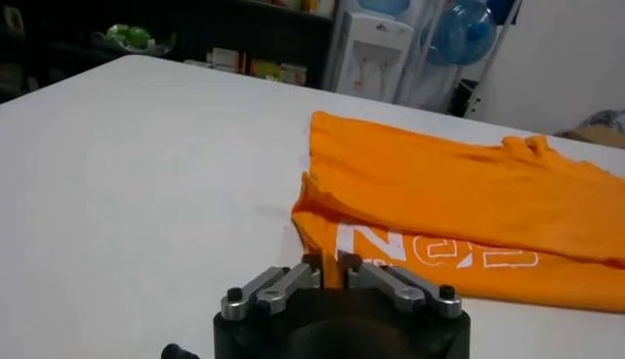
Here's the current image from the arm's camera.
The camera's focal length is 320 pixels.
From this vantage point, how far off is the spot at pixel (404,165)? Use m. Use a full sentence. From where the picture was taken, the spot at pixel (404,165) is about 0.41 metres away.
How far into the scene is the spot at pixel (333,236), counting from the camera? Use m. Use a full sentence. In camera coordinates, the spot at pixel (333,236) has a depth of 0.27 metres.
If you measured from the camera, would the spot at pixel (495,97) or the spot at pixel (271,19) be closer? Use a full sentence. Comparing the spot at pixel (495,97) and the spot at pixel (271,19), the smaller distance from the camera belongs to the spot at pixel (271,19).
